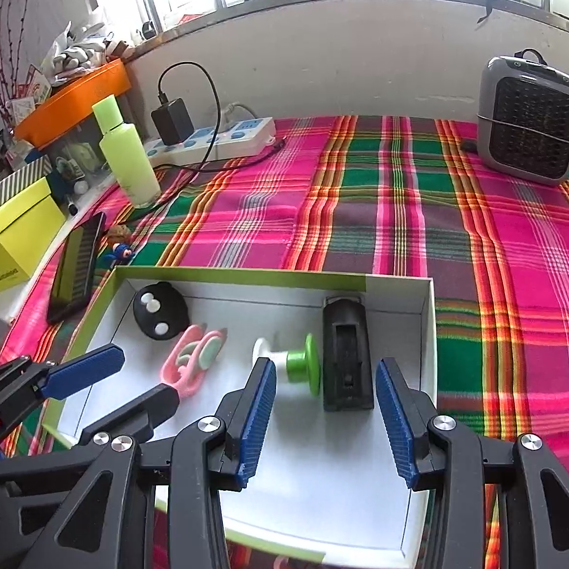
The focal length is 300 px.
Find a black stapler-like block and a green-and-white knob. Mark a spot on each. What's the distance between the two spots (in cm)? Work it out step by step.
Black stapler-like block: pixel (347, 359), depth ≈ 15.2 cm
Green-and-white knob: pixel (296, 359), depth ≈ 14.9 cm
Offset in the image plane ≈ 2.6 cm
Depth offset = 15.2 − 14.9 = 0.3 cm
Distance = √(offset in the image plane² + depth offset²) = √(2.6² + 0.3²) = 2.6 cm
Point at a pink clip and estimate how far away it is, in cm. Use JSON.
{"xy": [193, 359], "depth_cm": 16.8}
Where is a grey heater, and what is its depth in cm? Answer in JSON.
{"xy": [531, 120], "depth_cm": 20.6}
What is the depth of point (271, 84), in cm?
43.8
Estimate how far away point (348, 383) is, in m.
0.14
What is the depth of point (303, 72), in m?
0.41
